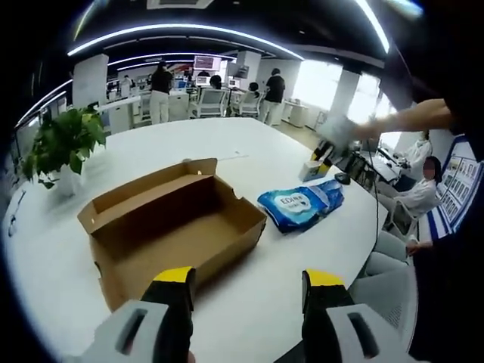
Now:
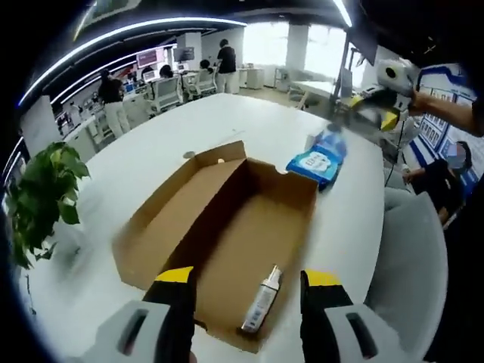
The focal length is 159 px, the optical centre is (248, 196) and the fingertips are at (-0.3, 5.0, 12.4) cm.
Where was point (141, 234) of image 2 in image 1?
[111, 206]
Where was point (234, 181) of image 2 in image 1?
[193, 190]
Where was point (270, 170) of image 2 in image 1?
[228, 192]
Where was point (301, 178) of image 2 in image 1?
[250, 207]
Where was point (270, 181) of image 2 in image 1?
[227, 203]
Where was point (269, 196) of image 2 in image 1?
[224, 216]
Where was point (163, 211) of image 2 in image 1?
[136, 196]
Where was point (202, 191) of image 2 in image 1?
[165, 189]
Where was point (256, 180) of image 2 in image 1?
[219, 199]
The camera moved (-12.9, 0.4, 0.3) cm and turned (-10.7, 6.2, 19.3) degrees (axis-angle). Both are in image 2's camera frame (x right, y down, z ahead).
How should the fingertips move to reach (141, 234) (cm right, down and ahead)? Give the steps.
Match in image 1: (111, 206)
Lens distortion: too large to triangulate
Depth ≈ 26.8 cm
Right of the camera ≈ -22.1 cm
Down from the camera ≈ 7.9 cm
Offset = (right, down, depth) − fingertips = (-22.1, 7.9, 26.8) − (-0.3, 5.0, 12.4) = (-21.8, 2.9, 14.4) cm
Would the fingertips close on that exact spot? no
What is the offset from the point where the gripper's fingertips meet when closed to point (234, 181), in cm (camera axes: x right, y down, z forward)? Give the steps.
Match in image 1: (193, 190)
Lens distortion: small
Without the rotation = (193, 190) rotated by (10.7, -6.2, -19.3) degrees = (168, 182)
Shift in x = 168 − 234 = -66 px
Pixels from centre = 168 − 248 = -80 px
Depth = (focal length × move right − pixels from centre × move ahead) ÷ shift = (159 × (-12.9) − (-80) × 0.3) ÷ (-66) = (-2051.1 − (-24)) ÷ (-66) = -2027.1 ÷ (-66) = 30.7 cm
Right of the camera ≈ -2.9 cm
Down from the camera ≈ -3.0 cm
Offset = (right, down, depth) − fingertips = (-2.9, -3.0, 30.7) − (-0.3, 5.0, 12.4) = (-2.6, -8.0, 18.3) cm
Would the fingertips close on that exact spot? no
